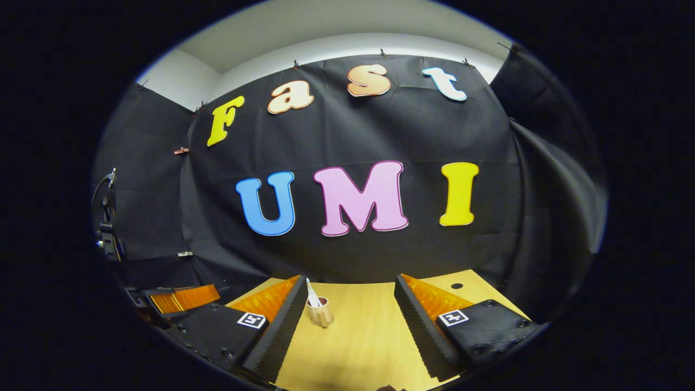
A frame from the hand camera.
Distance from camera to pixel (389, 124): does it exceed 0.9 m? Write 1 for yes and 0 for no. 0
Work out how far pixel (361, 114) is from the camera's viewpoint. 0.671 m, roughly.
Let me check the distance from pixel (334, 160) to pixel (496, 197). About 0.809 m, straight-line.
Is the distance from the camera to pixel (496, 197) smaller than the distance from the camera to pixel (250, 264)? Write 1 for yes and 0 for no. 1
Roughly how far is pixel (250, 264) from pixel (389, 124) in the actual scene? Close to 1.138 m.
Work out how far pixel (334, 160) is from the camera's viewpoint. It's about 0.712 m away.
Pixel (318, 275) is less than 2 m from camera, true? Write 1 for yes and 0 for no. 1
